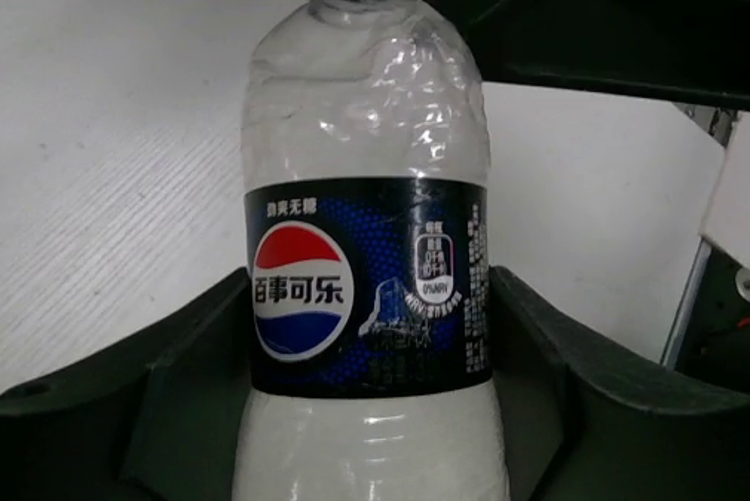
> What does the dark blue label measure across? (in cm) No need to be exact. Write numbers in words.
five centimetres
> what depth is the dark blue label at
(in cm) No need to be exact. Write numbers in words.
eleven centimetres
